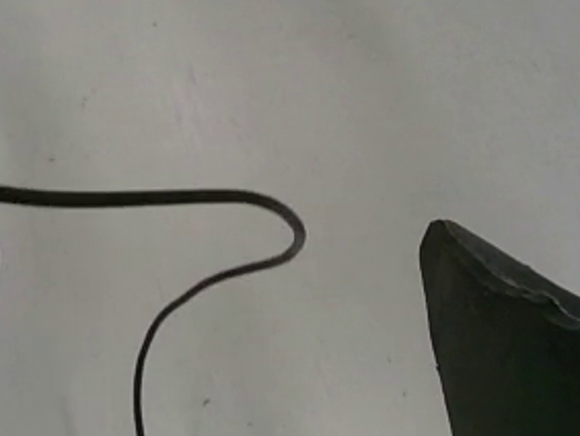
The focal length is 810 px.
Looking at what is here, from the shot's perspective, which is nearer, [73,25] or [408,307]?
[408,307]

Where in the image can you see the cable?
[95,194]

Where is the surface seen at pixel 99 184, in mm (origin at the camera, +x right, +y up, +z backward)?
(-87, 16, -363)

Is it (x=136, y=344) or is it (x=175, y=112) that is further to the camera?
(x=175, y=112)

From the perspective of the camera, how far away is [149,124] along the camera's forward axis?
377mm

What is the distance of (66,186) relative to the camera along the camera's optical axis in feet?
1.19

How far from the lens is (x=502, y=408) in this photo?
0.364 feet

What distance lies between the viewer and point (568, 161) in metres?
0.37

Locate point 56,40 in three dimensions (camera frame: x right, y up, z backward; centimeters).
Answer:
(-11.9, 9.0, -39.6)

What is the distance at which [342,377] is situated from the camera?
330mm

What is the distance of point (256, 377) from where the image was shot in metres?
0.33

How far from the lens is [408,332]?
1.110ft

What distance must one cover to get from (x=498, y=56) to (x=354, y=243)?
0.408 feet

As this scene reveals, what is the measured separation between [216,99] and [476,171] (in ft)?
0.41

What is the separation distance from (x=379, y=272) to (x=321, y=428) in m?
0.07

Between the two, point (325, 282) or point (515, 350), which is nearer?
point (515, 350)

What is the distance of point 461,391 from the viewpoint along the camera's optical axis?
0.431 ft

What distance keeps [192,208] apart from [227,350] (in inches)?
2.60
